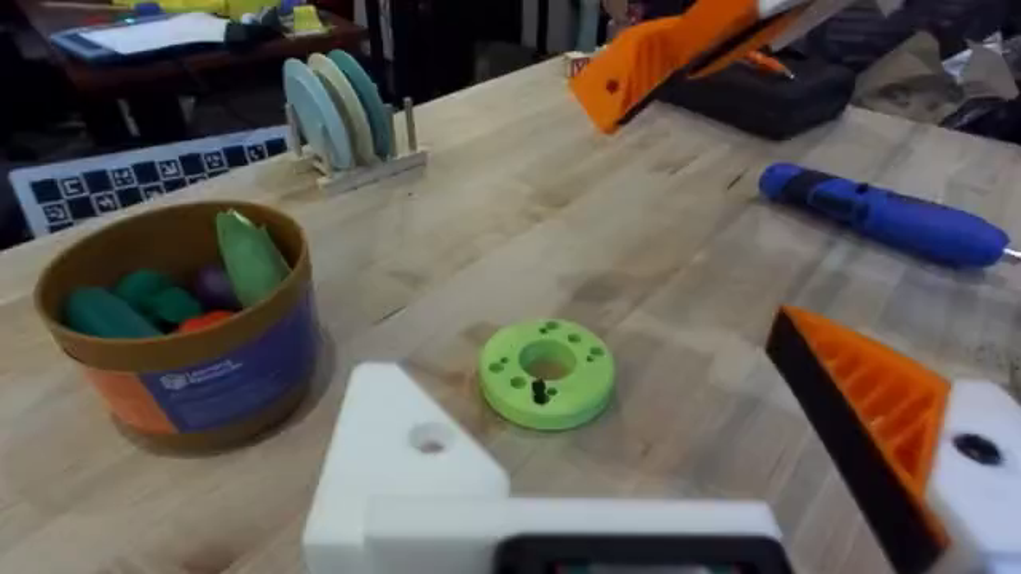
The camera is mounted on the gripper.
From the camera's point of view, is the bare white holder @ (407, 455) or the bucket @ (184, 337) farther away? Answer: The bucket
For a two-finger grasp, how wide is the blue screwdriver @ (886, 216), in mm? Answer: About 46mm
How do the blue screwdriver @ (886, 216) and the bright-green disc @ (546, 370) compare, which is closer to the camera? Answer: The bright-green disc
